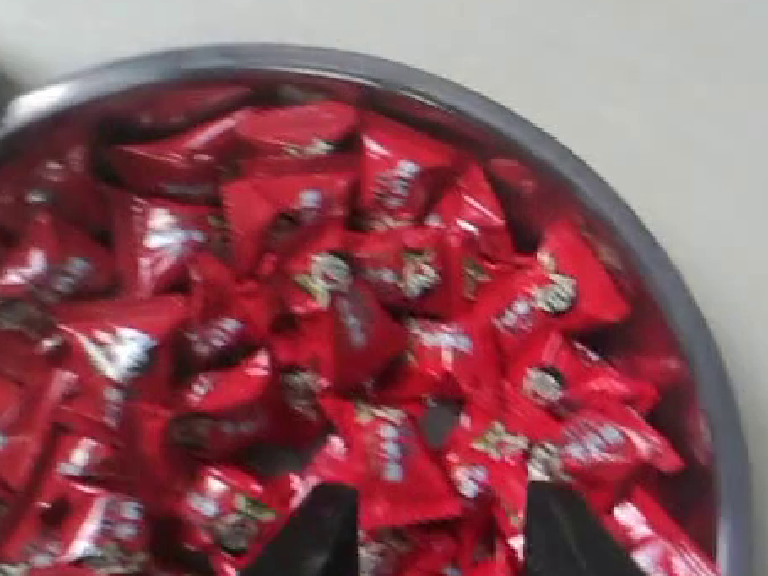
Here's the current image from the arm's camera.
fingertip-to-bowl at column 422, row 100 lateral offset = 0.5 cm left
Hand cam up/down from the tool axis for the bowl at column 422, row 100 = up
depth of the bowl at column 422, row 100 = 21.6 cm
